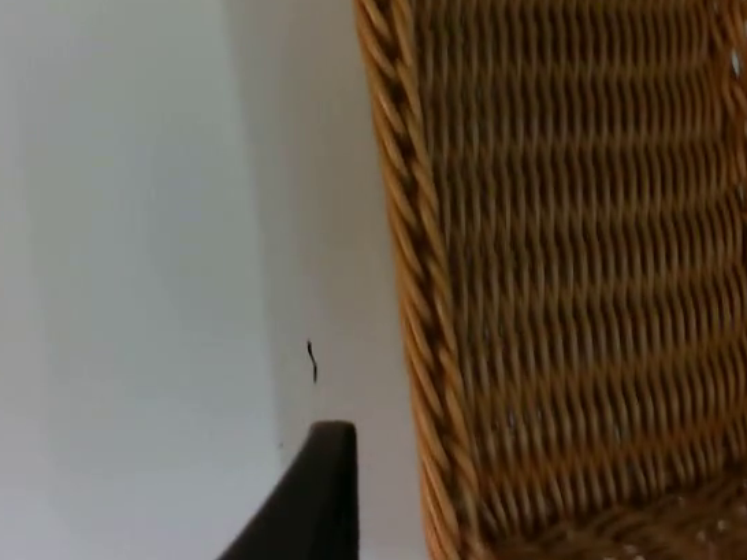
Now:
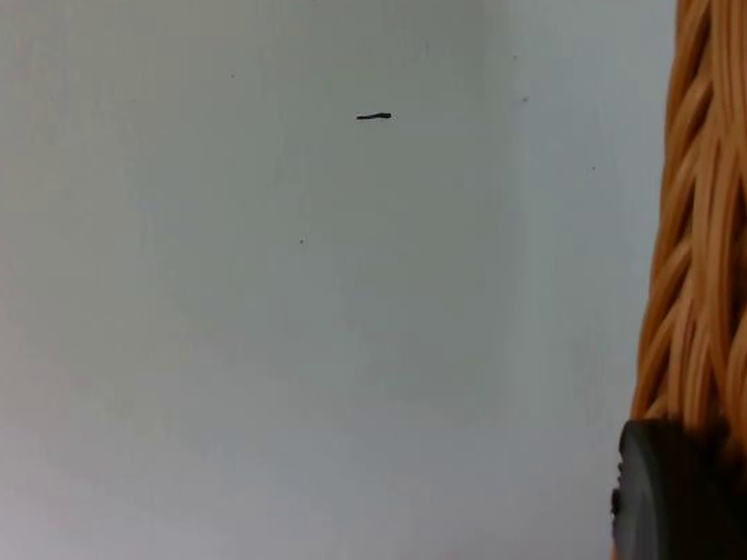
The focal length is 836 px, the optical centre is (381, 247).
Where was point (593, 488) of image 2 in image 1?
out of view
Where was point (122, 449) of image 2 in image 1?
out of view
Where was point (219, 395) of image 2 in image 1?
out of view
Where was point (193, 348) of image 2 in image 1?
out of view
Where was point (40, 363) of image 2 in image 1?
out of view
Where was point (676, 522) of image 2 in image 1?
on the gripper
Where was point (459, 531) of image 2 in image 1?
out of view
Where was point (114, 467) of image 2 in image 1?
out of view
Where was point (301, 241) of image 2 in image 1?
out of view
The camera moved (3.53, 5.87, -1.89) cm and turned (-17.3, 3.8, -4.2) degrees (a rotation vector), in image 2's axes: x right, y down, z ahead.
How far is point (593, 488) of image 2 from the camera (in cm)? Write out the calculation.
In image 1: out of view, so can't triangulate
Estimated depth ≈ 40.8 cm
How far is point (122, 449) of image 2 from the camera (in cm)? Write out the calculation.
In image 1: out of view, so can't triangulate
Estimated depth ≈ 31.9 cm
